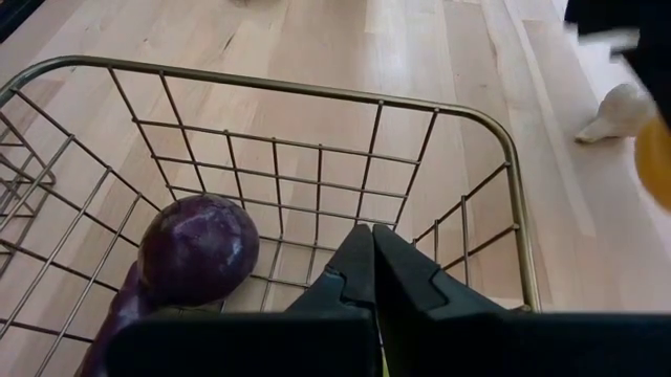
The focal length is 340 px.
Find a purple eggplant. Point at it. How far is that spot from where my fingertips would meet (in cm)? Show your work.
Where the fingertips would meet: pixel (367, 248), depth: about 10.9 cm
Purple eggplant: pixel (199, 245), depth: about 18.5 cm
Ahead = object depth - fingertip depth = 18.5 - 10.9 = 7.6 cm
Right of the fingertips: about -8.4 cm
Down from the fingertips: about 1.1 cm
Distance = sqrt(ahead^2 + right^2 + down^2) = sqrt(7.6^2 + (-8.4)^2 + 1.1^2) = 11.4 cm
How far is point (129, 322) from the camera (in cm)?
18.1
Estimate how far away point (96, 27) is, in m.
0.377
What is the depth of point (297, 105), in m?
0.320
